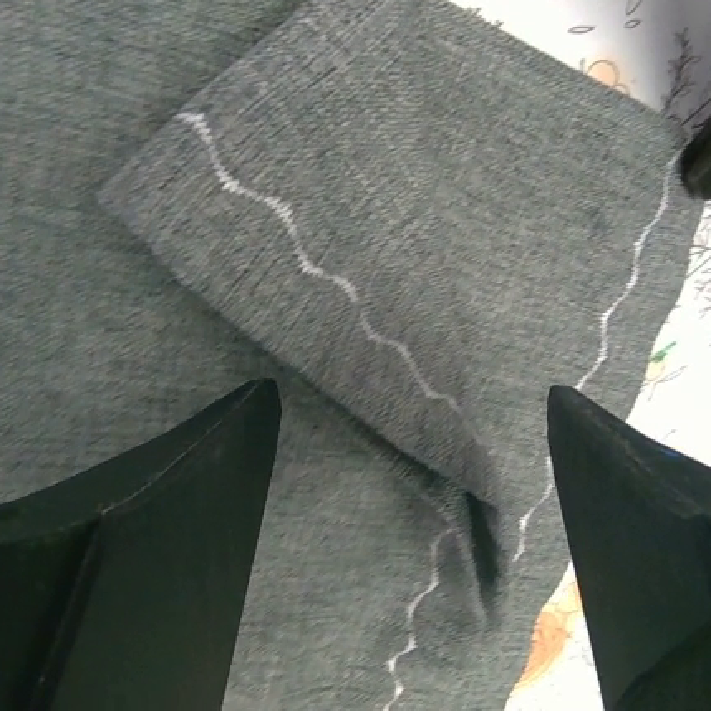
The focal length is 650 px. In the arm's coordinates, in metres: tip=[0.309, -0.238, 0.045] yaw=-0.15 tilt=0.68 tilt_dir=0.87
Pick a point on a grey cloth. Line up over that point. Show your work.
Grey cloth: pixel (408, 131)
Where the gripper would land: (402, 389)
Gap right in the picture ≈ 0.006 m
Gap up in the picture ≈ 0.059 m
Picture right, in the arm's axes = (cos(yaw), sin(yaw)) = (cos(-0.15), sin(-0.15)) = (0.989, -0.149)
Picture up, in the arm's axes = (-sin(yaw), cos(yaw)) = (0.149, 0.989)
Move = gap right × picture right + gap up × picture up = 0.006 × (0.989, -0.149) + 0.059 × (0.149, 0.989) = (0.015, 0.057) m
Target = tip + move = (0.309, -0.238) + (0.015, 0.057) = (0.324, -0.181) m
Distance to move = √(0.015² + 0.057²) = 0.059 m
Already lined up (within 0.02 m)? 0.059 ≥ 0.02, so no
